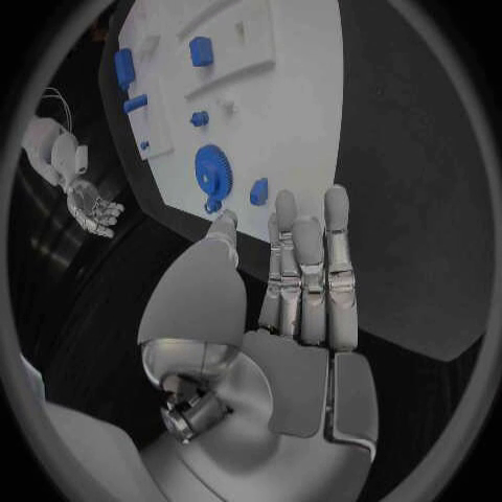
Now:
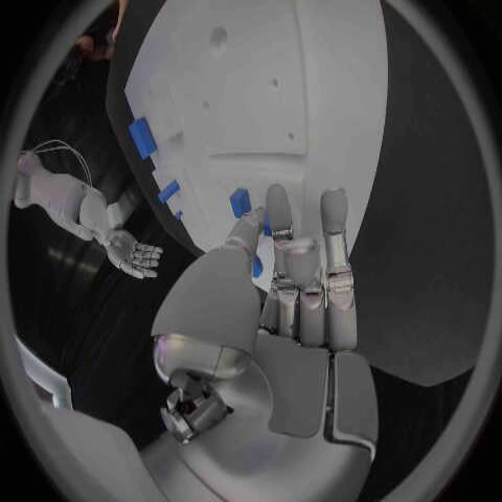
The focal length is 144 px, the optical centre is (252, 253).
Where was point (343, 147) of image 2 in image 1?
out of view
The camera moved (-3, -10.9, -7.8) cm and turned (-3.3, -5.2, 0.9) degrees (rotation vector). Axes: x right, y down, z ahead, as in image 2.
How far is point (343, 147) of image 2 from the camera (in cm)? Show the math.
Same point in image 1: out of view, so can't triangulate
Depth by eye ≈ 7.5 cm
